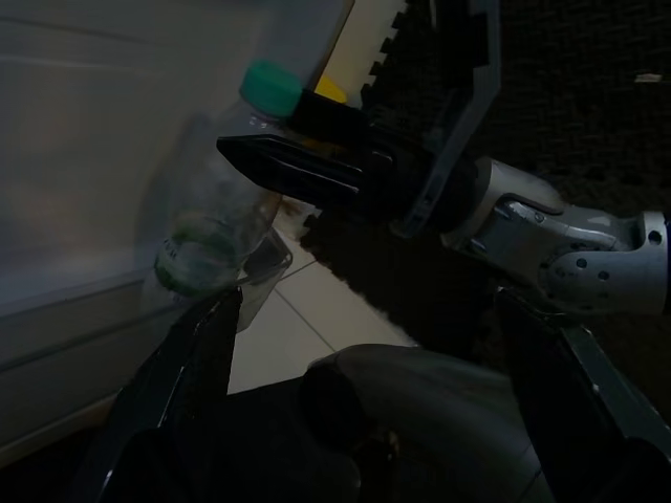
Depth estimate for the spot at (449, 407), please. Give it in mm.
353 millimeters
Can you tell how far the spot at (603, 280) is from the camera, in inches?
9.7 inches
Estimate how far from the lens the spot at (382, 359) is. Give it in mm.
413 millimeters
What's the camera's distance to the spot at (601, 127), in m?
0.780 meters
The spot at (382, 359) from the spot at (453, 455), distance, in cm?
10.5 centimeters
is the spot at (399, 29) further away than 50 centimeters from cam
yes
